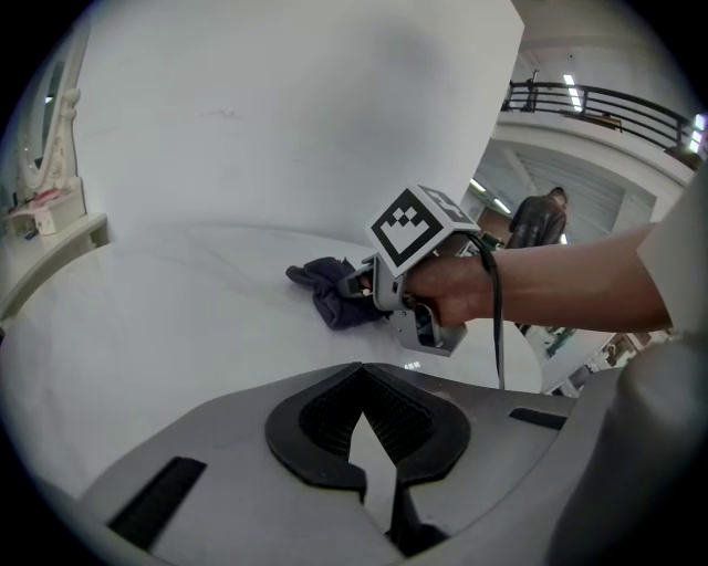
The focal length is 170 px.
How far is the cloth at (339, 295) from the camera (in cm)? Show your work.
Physical size: about 12.3 cm
Opposite edges: (311, 261), (363, 324)
Apparent size = sqrt((363 - 311)^2 + (324 - 261)^2) = 82 px
Depth = focal length * physical size / apparent size = 170 * 12.3 / 82 = 25.5 cm
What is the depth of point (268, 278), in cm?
26.0
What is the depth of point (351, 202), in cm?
45.2
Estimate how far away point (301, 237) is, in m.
0.427
